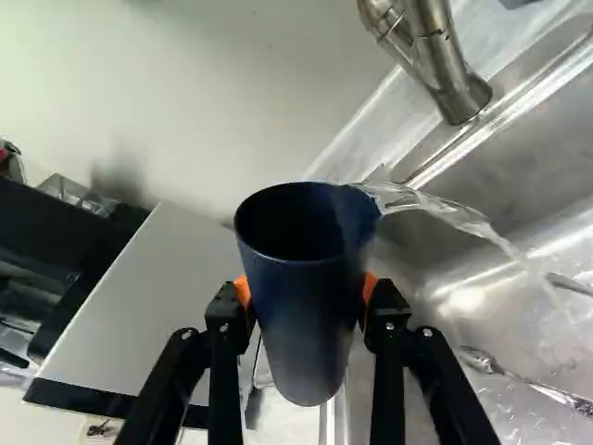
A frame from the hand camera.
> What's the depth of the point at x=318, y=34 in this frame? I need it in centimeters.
32.3 cm
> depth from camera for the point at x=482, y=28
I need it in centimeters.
27.8 cm
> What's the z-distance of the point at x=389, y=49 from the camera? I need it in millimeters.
241 mm
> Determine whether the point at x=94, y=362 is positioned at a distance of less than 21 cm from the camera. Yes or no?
no
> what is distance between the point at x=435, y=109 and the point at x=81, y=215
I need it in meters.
0.652 m
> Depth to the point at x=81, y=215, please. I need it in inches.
16.1 in
